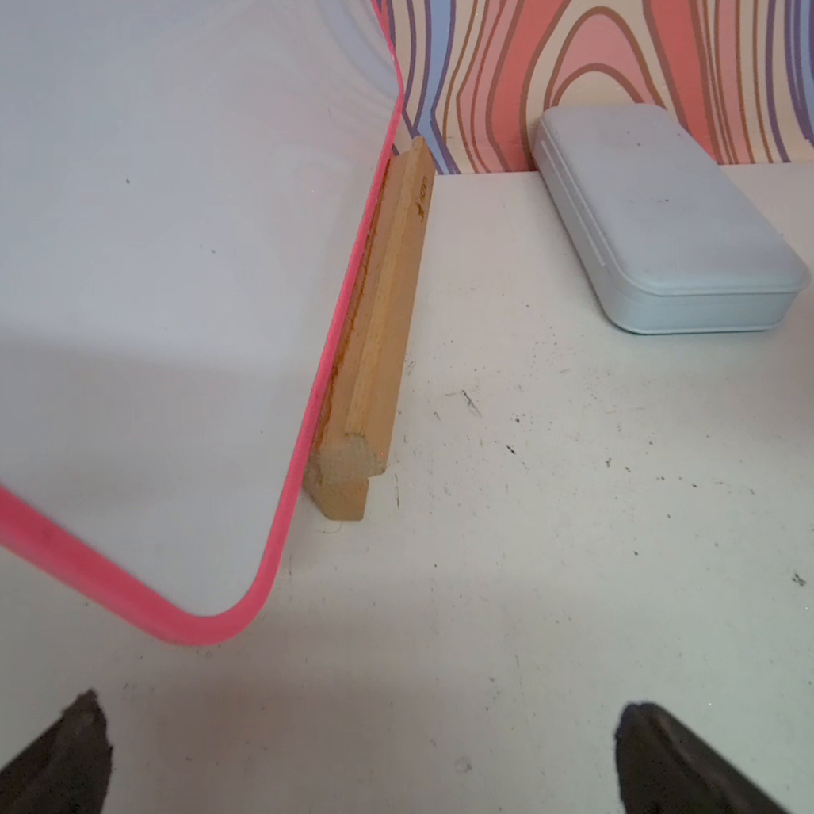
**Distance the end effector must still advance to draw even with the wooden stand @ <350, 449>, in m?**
The axial distance from the jaws to the wooden stand @ <350, 449> is 0.078 meters.

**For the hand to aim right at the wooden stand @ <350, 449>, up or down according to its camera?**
As shown by the wrist cam, the gripper reaches the wooden stand @ <350, 449> in aim by moving up.

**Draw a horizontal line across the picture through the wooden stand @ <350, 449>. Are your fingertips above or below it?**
The fingertips appear below the wooden stand @ <350, 449> in the picture.

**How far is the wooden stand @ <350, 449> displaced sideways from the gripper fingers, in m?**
In the left-right direction, the wooden stand @ <350, 449> is displaced from the claw by 0.003 meters to the left.

